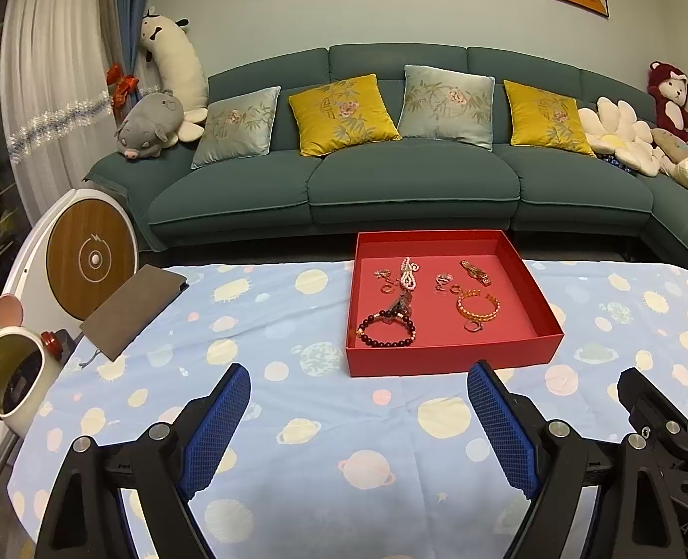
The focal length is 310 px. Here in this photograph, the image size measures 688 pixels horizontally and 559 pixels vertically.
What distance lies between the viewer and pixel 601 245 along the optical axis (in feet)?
3.63

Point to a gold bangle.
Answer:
[478, 306]

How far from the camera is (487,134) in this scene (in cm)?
110.0

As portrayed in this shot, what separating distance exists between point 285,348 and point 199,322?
0.16m

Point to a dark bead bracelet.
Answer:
(386, 332)

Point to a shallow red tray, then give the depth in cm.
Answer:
[451, 349], 28.6 cm

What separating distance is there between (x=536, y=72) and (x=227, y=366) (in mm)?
1803

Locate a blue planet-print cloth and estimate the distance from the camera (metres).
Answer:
[308,448], 0.263 metres

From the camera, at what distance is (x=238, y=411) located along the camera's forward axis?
10.1 centimetres

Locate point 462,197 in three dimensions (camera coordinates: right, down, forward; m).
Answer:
(0.368, -0.258, 0.894)

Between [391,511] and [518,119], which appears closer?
[391,511]

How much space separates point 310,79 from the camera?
52.00 inches

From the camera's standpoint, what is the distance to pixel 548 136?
100.7 cm

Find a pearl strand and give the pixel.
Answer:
(408, 272)

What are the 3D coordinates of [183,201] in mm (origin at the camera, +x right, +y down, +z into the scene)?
(-613, -299, 1041)

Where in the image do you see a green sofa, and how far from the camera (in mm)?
(408, 189), 914 mm

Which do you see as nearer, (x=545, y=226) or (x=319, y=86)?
(x=545, y=226)

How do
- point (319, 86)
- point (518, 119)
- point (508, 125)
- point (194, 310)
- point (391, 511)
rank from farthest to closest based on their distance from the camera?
point (319, 86) > point (508, 125) > point (518, 119) > point (194, 310) > point (391, 511)

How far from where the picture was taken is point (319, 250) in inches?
51.32

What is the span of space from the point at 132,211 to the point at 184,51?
42.31 inches

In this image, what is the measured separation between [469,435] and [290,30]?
187.1 cm

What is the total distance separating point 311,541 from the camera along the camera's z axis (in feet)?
0.61

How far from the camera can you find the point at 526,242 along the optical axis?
118.2cm
